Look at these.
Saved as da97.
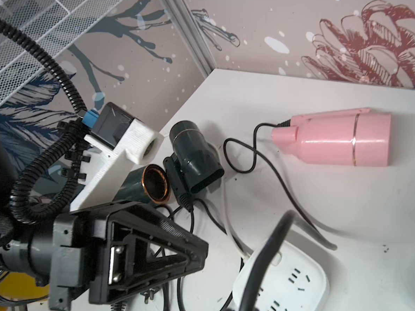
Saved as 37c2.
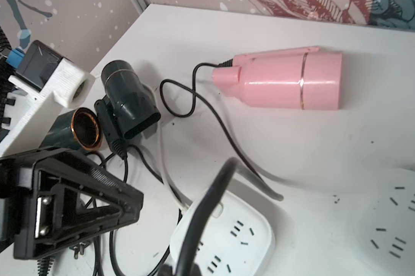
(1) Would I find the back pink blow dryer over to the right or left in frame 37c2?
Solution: right
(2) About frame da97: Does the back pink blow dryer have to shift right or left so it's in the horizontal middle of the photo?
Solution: left
